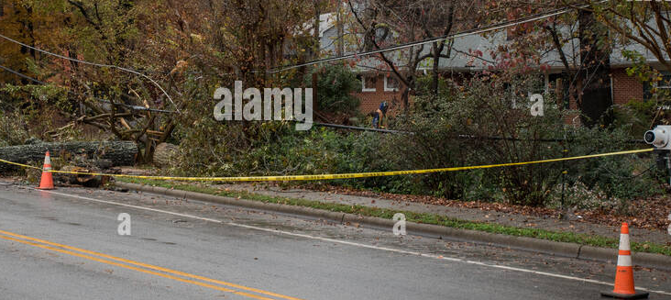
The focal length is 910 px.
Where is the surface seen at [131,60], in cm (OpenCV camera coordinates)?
(-549, -242, 2428)

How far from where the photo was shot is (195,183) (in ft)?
64.3

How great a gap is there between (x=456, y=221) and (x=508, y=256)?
240 cm

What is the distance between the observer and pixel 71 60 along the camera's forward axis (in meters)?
24.7

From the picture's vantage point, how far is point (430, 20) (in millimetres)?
26527

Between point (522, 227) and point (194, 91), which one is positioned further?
point (194, 91)

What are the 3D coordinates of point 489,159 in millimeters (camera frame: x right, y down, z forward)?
(2795, 166, 16916)

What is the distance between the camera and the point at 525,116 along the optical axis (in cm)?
1641

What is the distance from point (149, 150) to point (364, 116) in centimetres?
715

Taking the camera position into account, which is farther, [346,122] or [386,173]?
[346,122]

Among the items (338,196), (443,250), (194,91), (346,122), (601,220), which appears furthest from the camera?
(346,122)

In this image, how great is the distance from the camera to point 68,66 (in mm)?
25996

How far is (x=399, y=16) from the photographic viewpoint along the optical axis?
26.1 metres

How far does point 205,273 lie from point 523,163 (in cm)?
755

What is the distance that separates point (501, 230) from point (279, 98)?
26.4ft

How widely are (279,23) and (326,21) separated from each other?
42.6 ft

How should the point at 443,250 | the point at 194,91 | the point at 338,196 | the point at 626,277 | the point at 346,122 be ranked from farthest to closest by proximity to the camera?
the point at 346,122, the point at 194,91, the point at 338,196, the point at 443,250, the point at 626,277

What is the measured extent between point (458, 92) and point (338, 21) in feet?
37.5

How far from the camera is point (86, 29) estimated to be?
3266 centimetres

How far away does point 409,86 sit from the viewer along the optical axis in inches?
967

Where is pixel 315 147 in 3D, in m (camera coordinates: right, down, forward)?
(-0.43, -0.06, 19.90)

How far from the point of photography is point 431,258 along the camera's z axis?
1188 centimetres
